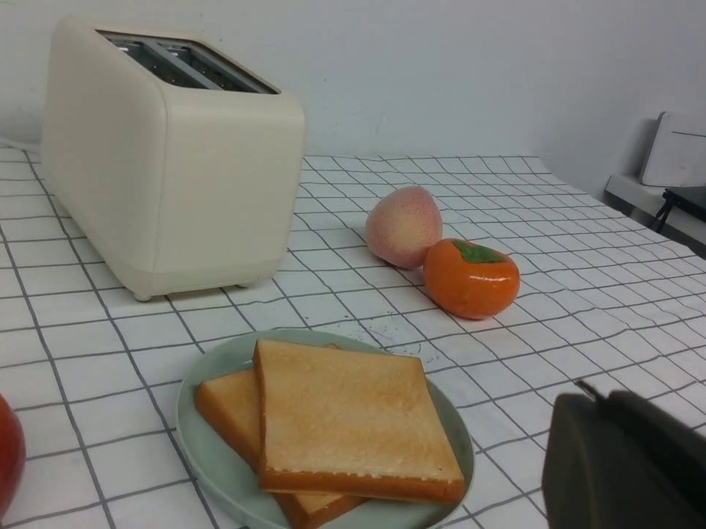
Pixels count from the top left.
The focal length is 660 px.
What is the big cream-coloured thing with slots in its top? A toaster
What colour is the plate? Pale green
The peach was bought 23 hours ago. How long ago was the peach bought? The peach was bought 23 hours ago.
distance from camera to the plate seen at 208,449? Roughly is fine. 38 cm
How far into the scene is the toast seen at 341,411, counting from the camera? Roughly is fine. 39 cm
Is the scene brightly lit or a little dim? The scene is a little dim, with soft, muted light.
